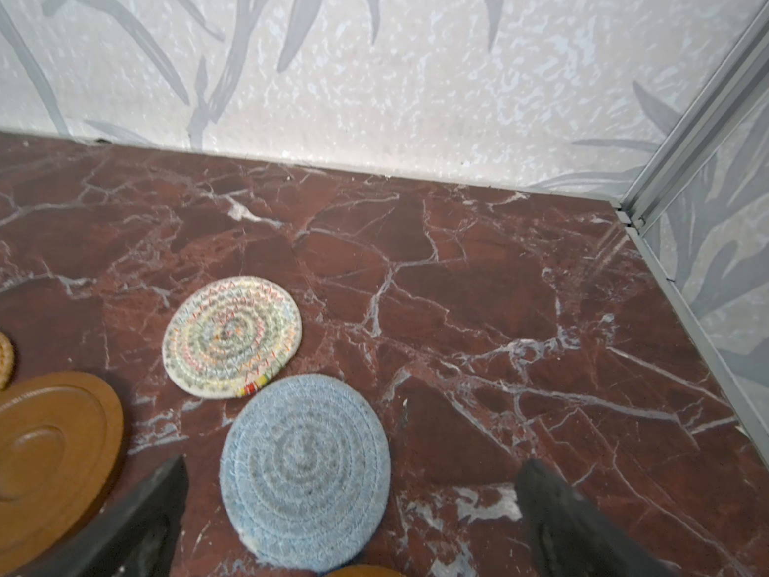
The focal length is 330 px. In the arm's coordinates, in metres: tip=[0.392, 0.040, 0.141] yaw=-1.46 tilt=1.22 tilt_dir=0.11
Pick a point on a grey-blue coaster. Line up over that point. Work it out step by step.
Grey-blue coaster: pixel (305, 472)
Going straight down, the gripper lands at: (345, 544)
Error right in the picture ≈ -0.025 m
Error up in the picture ≈ 0.034 m
Picture right, in the arm's axes = (cos(yaw), sin(yaw)) = (cos(-1.46), sin(-1.46)) = (0.111, -0.994)
Picture up, in the arm's axes = (-sin(yaw), cos(yaw)) = (0.994, 0.111)
Move = error right × picture right + error up × picture up = -0.025 × (0.111, -0.994) + 0.034 × (0.994, 0.111) = (0.031, 0.029) m
New position = tip + move = (0.392, 0.040) + (0.031, 0.029) = (0.423, 0.069) m
Distance to move = √(0.031² + 0.029²) = 0.042 m
Already lined up (within 0.02 m)? 0.042 ≥ 0.02, so no
